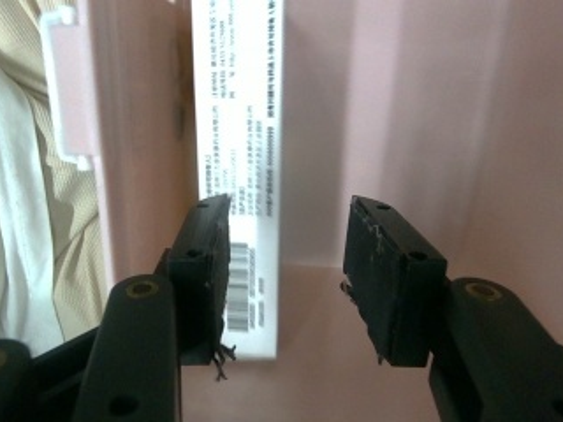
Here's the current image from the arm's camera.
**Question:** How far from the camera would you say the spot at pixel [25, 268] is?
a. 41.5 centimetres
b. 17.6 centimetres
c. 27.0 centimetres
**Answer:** c.

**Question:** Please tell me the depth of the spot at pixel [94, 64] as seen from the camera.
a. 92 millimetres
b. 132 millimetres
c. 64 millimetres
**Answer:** a.

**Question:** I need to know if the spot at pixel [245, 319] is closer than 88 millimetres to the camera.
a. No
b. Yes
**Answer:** a.

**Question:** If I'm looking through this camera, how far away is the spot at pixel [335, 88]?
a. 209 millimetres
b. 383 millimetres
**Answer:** a.

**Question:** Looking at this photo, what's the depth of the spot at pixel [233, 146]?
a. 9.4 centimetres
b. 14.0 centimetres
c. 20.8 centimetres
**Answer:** b.

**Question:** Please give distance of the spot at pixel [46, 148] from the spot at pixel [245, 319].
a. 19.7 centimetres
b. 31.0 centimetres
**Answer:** a.

